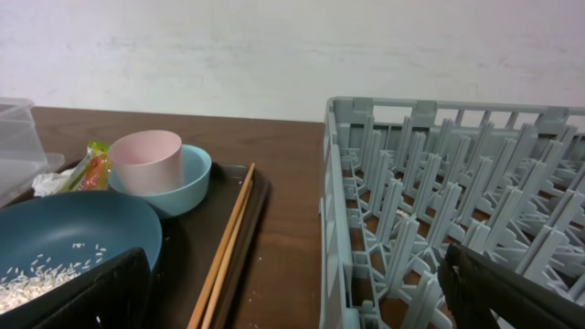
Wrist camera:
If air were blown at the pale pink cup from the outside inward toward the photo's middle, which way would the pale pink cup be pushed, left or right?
right
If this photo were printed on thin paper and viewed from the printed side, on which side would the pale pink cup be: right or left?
left
